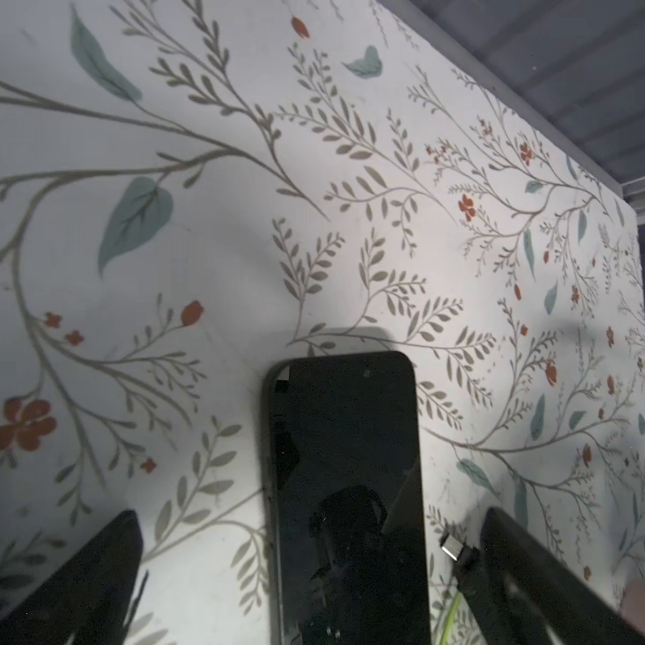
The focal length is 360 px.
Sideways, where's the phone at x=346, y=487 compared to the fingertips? Just about 1.4 cm right.
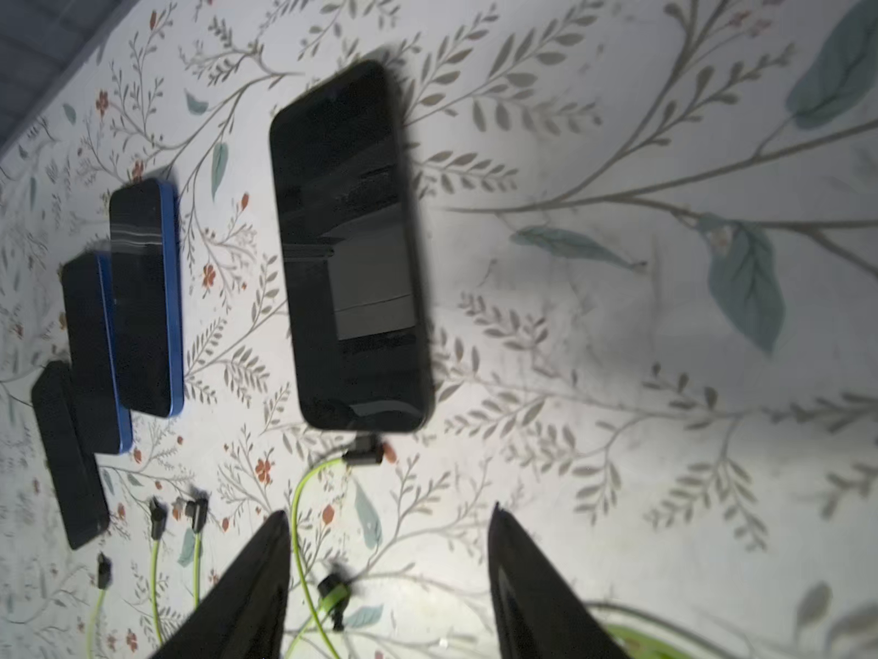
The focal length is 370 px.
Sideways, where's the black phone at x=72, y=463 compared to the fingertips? Just about 27.6 cm left.
